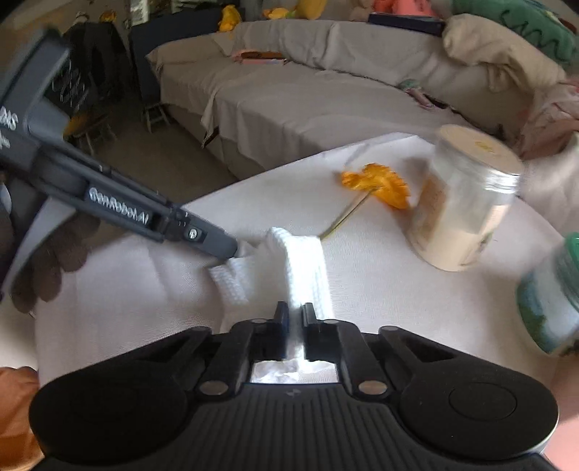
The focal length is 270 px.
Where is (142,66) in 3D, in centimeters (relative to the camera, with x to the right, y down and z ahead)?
(-119.3, -139.3, 155.3)

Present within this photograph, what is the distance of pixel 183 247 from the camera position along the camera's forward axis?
22.3 centimetres

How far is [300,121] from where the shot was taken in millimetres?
630

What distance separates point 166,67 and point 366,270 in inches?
78.84

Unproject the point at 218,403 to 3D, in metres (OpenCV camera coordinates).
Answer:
(-0.016, 0.035, 0.050)

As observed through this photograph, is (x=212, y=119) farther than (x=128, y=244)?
Yes

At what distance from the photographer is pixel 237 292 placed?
0.165 m

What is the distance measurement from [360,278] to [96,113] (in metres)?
2.360

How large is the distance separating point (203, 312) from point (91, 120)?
2.194 metres

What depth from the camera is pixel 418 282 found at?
0.644 feet

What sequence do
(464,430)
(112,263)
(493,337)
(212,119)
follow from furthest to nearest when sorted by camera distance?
(212,119)
(112,263)
(493,337)
(464,430)

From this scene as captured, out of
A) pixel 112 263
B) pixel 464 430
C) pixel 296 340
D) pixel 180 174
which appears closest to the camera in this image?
pixel 464 430

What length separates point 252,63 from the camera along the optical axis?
117.0 centimetres

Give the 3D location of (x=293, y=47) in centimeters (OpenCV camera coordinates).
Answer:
(0.0, -110.6, 124.2)

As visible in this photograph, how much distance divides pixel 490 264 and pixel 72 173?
0.310 m

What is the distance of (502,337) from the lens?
0.155 m

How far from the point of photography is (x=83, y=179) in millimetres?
89

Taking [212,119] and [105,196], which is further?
[212,119]

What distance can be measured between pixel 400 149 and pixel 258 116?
499mm

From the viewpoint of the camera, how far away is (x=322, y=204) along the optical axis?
0.263 metres

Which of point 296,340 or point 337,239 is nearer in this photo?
point 296,340

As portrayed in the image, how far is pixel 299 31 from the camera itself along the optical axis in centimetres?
116.3

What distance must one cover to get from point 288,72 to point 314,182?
974 mm
